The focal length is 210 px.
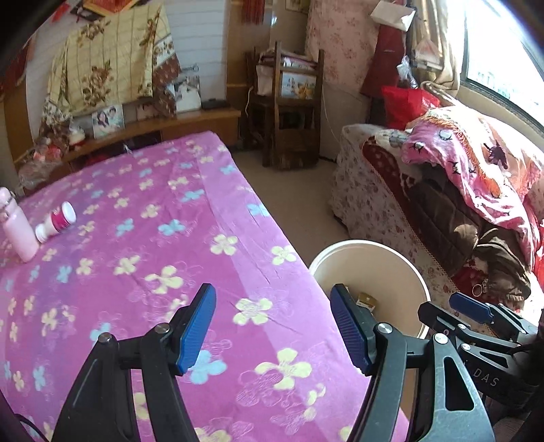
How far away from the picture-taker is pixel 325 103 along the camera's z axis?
1.28 m

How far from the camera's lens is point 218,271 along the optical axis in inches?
9.76

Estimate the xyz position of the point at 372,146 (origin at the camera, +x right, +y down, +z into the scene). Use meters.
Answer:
(0.346, -0.298, 0.611)

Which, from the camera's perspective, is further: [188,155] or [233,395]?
[188,155]

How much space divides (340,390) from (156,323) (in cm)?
20.1

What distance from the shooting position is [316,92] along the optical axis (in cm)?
118.6

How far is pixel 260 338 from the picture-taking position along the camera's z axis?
190mm

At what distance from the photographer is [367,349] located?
6.6 centimetres

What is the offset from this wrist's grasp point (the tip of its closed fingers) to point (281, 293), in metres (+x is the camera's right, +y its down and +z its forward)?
(0.012, 0.033, 0.101)

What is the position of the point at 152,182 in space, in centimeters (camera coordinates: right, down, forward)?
(-26.6, -11.6, 40.4)

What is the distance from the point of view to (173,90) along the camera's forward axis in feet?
3.49

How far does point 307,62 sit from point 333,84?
270 millimetres

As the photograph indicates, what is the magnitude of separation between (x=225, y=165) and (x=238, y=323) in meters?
0.38

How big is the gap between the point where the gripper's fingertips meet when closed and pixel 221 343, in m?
0.10

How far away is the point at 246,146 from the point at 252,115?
10.76 inches

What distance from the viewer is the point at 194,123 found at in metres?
1.15

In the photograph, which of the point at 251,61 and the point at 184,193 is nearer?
the point at 184,193

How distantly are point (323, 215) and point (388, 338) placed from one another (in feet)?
3.40

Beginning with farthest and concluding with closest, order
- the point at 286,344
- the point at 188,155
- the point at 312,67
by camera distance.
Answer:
the point at 312,67 → the point at 188,155 → the point at 286,344

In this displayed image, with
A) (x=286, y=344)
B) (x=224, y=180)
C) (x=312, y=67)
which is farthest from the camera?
(x=312, y=67)

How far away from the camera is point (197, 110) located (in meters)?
1.27

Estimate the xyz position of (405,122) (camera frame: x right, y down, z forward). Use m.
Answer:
(0.576, -0.480, 0.671)

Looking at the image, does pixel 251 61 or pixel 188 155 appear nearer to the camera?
pixel 188 155

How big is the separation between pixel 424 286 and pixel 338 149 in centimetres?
138.9

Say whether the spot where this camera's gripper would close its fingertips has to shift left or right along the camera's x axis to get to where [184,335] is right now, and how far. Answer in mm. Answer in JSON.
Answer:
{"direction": "left", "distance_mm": 35}

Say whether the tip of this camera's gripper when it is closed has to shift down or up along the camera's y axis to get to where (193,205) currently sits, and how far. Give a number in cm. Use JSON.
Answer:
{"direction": "up", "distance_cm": 8.4}

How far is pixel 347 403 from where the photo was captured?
13.9 centimetres
